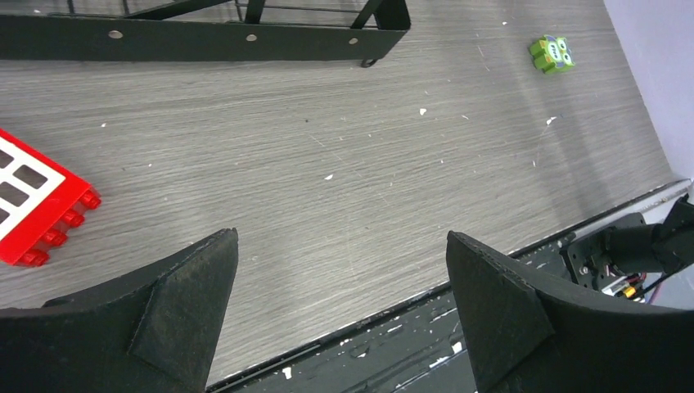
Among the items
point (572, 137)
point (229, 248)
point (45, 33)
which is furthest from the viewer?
point (572, 137)

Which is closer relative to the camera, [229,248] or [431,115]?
[229,248]

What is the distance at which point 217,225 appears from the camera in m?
0.29

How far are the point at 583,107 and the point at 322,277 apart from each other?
0.51 m

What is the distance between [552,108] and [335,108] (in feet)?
1.16

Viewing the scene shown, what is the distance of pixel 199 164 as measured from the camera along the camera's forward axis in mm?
298

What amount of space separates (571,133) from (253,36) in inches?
18.96

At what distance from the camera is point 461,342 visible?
14.37 inches

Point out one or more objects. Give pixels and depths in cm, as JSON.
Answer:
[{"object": "red block", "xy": [32, 201], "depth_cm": 22.0}, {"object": "small green block", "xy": [552, 54], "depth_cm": 51.8}]

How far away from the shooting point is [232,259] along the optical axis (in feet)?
0.47

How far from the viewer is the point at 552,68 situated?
52.3 centimetres

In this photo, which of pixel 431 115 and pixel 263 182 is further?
pixel 431 115

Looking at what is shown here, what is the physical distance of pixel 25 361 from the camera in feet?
0.18

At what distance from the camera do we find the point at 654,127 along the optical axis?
640 millimetres

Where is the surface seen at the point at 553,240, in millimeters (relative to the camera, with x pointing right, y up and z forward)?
(273, -55, 464)

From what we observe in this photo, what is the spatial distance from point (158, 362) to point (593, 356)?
9.6cm

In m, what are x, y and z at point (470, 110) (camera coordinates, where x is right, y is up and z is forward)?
(0.158, 0.113, 0.448)

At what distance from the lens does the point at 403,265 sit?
14.08 inches
